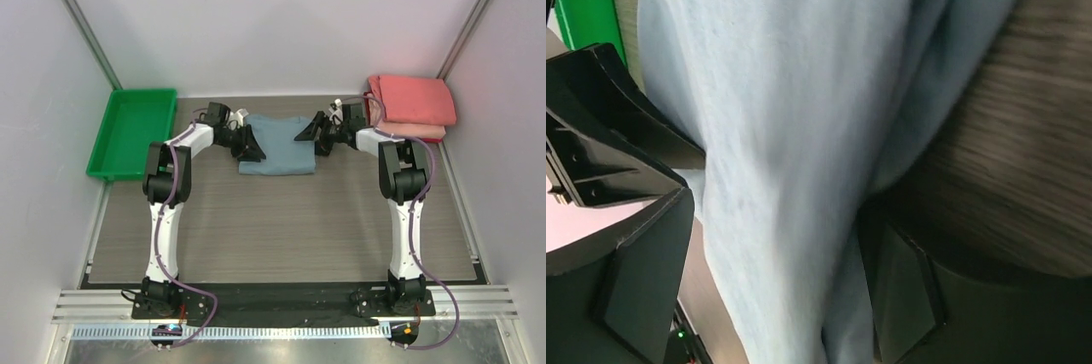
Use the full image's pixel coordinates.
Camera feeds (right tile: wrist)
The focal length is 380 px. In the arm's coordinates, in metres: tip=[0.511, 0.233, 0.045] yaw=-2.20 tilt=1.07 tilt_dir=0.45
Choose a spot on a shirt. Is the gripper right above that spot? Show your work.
Shirt: at (779, 63)
Where the gripper would land: (772, 196)
Error right in the picture ~ 0.000 m
Error up in the picture ~ 0.052 m
Picture right, in the arm's axes = (cos(yaw), sin(yaw)) = (cos(-2.20), sin(-2.20)) = (-0.589, -0.808)
Picture up, in the arm's axes = (-sin(yaw), cos(yaw)) = (0.808, -0.589)
Move = error right * picture right + error up * picture up = 0.000 * (-0.589, -0.808) + 0.052 * (0.808, -0.589) = (0.042, -0.031) m
New position = tip + move = (0.511, 0.233) + (0.042, -0.031) = (0.553, 0.202) m
Distance to move = sqrt(0.042**2 + (-0.031)**2) = 0.052 m
Lined up (within 0.02 m)? 0.052 >= 0.02, so no
